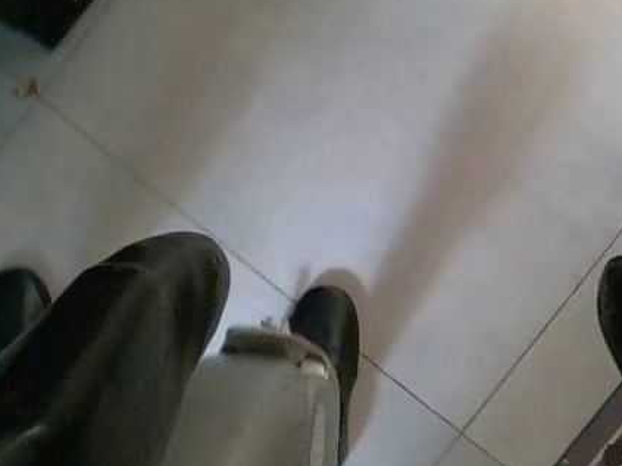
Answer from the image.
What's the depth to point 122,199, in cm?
Its depth is about 65.4 cm.
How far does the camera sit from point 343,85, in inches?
About 23.9 in from the camera.
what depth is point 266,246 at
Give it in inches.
25.0 in from the camera.
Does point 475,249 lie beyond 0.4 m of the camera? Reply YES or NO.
YES
